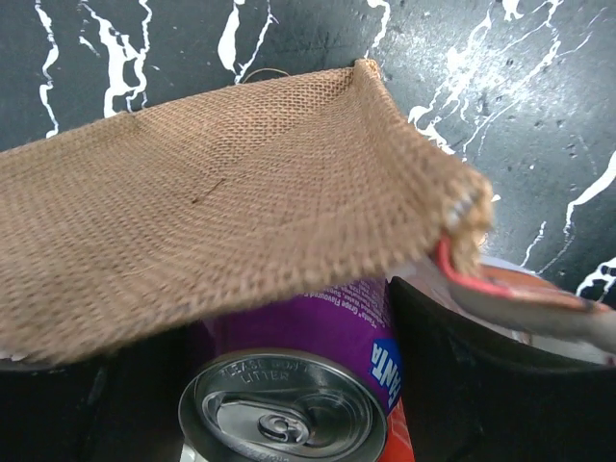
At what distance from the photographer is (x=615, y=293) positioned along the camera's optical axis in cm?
21.3

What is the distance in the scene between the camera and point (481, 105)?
179mm

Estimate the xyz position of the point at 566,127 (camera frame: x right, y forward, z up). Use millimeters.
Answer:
(128, 179, 51)

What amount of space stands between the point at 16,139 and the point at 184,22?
12.0 cm

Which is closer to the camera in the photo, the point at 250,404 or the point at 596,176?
the point at 250,404

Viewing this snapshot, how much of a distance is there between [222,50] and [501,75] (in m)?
0.132

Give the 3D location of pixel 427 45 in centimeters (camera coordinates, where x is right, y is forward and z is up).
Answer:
(5.8, 17.1, 8.6)

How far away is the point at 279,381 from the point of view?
8.1cm

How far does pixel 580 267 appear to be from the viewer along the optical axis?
20.8cm

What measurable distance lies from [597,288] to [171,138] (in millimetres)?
244

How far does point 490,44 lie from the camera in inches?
6.62

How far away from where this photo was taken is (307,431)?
0.087 meters

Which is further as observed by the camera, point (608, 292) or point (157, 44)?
point (608, 292)

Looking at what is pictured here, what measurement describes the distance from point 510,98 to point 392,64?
5.8cm

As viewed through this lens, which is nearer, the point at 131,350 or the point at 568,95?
the point at 131,350

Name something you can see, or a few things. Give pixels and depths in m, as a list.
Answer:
- purple can (288, 385): 0.081 m

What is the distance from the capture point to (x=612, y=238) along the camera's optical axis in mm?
200

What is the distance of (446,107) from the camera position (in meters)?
0.181
